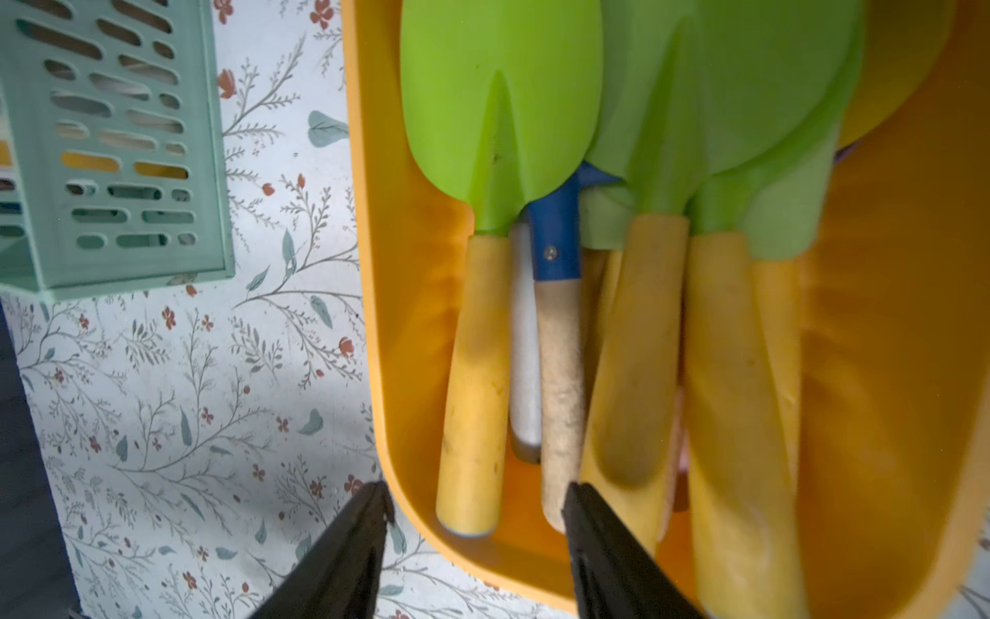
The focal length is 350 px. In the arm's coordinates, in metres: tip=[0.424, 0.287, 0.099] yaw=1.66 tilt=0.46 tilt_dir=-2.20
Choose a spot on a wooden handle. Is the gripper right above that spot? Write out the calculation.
Wooden handle: pixel (559, 374)
Spot straight below the gripper: (524, 418)
Error right in the picture ≈ 0.014 m
Error up in the picture ≈ 0.023 m
Picture right, in the arm's axes = (cos(yaw), sin(yaw)) = (cos(1.66), sin(1.66)) = (-0.089, 0.996)
Picture up, in the arm's axes = (-sin(yaw), cos(yaw)) = (-0.996, -0.089)
Move = error right × picture right + error up × picture up = 0.014 × (-0.089, 0.996) + 0.023 × (-0.996, -0.089) = (-0.024, 0.012) m
New position = tip + move = (0.424, 0.287) + (-0.024, 0.012) = (0.400, 0.299) m
Distance to move = √((-0.024)² + 0.012²) = 0.027 m
Lined up (within 0.02 m)? 0.027 ≥ 0.02, so no
